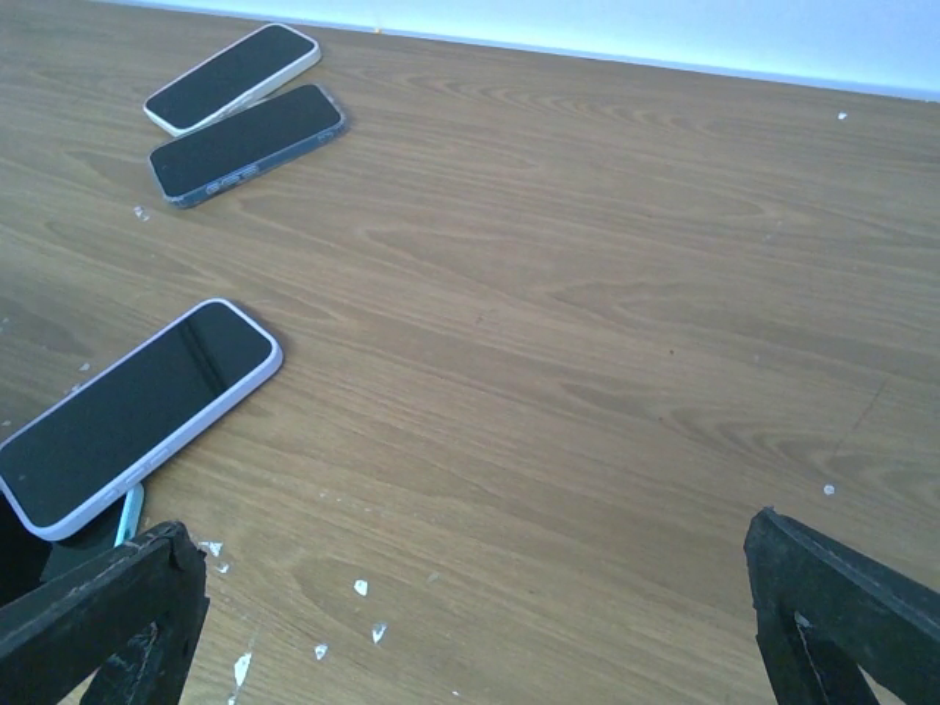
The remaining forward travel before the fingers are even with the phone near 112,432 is 18.7 cm.
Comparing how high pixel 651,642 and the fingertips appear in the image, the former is lower.
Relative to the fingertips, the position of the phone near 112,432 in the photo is higher.
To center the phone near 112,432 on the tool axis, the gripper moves 19.6 cm left and 10.3 cm down.
